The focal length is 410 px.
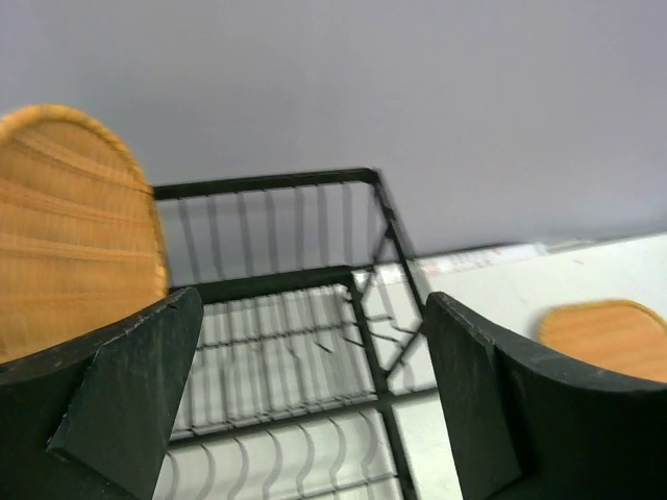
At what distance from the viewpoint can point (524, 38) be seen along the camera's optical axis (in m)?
0.35

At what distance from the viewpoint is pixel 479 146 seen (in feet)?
1.48

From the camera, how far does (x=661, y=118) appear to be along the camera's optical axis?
477mm

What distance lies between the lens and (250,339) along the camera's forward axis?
0.52 meters

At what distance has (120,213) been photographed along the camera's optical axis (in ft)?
0.93

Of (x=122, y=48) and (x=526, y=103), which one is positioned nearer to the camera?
(x=122, y=48)

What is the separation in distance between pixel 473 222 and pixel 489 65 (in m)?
0.26

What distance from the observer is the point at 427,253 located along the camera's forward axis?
0.63 meters

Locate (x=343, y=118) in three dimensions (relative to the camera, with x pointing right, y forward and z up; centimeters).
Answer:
(1.6, 38.1, 12.7)

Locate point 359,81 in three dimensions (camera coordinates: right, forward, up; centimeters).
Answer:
(2.9, 35.2, 14.9)

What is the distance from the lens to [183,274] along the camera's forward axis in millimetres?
507

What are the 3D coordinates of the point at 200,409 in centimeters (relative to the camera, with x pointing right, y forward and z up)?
(-14.0, 45.6, -17.5)

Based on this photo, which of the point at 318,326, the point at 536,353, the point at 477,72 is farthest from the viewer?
the point at 318,326

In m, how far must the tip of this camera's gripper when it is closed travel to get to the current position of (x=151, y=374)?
0.06

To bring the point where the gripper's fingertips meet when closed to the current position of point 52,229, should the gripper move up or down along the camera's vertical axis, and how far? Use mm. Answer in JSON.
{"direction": "up", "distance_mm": 31}

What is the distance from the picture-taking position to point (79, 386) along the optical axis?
0.08 meters

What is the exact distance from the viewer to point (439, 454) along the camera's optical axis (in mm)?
468

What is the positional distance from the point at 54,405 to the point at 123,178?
0.812 feet

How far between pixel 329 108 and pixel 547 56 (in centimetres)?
20.5

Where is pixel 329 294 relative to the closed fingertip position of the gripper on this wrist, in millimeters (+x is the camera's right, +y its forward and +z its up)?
(11, 405, -38)

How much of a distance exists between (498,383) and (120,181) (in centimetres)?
27.9

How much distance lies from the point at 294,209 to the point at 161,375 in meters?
0.37

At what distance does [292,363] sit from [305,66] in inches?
13.29

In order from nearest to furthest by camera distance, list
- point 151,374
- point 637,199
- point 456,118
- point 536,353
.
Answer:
point 536,353 < point 151,374 < point 456,118 < point 637,199

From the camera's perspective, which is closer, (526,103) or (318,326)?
(526,103)

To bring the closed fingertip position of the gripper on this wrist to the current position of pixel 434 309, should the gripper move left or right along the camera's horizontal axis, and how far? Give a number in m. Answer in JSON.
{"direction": "right", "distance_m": 0.041}

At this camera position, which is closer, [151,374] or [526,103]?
[151,374]
